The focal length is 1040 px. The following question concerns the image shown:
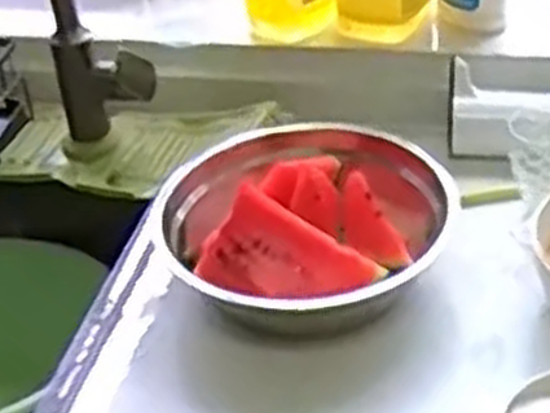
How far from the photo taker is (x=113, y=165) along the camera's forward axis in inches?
42.73

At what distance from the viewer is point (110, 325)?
2.918 feet

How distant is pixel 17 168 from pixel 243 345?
14.59 inches

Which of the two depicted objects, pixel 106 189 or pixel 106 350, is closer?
pixel 106 350

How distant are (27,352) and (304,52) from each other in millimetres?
442

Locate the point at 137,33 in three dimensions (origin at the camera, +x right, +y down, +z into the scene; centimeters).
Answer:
(-15.2, -19.4, 117.1)

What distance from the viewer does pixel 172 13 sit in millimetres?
1177

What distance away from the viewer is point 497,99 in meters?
1.02

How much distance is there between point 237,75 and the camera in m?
1.10

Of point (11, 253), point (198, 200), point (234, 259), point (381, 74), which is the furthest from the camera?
point (11, 253)

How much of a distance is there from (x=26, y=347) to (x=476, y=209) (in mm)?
524

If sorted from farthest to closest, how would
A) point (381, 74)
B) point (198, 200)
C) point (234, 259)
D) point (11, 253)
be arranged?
1. point (11, 253)
2. point (381, 74)
3. point (198, 200)
4. point (234, 259)

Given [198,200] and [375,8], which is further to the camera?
[375,8]

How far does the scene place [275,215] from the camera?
81.4 cm

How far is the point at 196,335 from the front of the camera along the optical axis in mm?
871

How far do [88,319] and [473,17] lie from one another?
1.683 ft

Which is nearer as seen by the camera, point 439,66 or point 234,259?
point 234,259

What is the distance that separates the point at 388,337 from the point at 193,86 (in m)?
0.40

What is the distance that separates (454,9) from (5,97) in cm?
47.8

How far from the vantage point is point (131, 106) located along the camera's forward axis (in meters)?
1.10

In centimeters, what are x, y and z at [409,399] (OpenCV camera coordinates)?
(10.5, 15.0, 81.6)

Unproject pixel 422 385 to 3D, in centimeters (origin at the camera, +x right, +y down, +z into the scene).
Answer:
(11.6, 14.0, 82.0)

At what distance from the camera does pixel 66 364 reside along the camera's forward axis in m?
0.85
